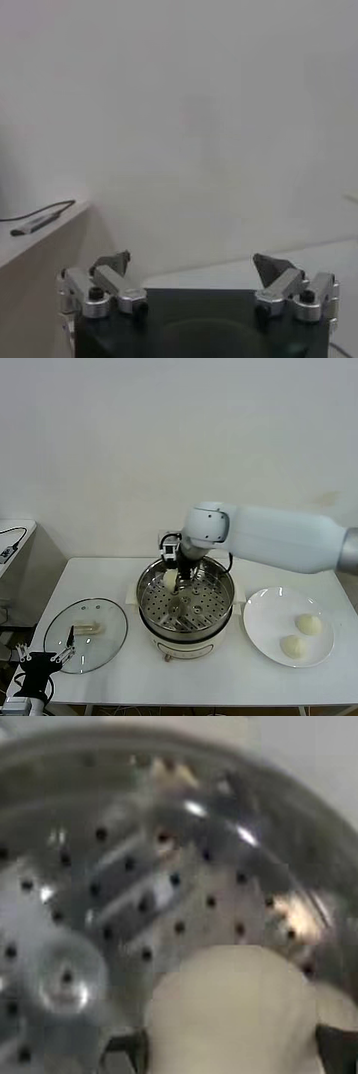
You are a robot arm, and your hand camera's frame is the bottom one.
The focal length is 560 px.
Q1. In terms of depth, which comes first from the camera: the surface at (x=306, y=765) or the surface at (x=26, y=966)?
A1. the surface at (x=26, y=966)

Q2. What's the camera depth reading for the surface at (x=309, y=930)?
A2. 32.2 cm

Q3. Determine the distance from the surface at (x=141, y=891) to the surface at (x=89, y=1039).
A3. 8.4 cm

